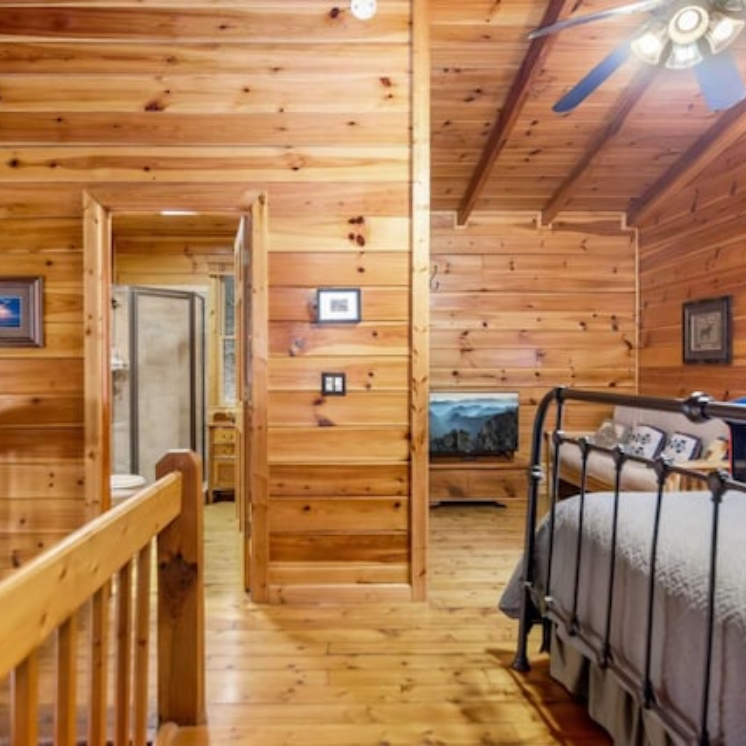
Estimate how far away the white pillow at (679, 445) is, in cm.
394.3
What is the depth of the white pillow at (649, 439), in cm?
426.2
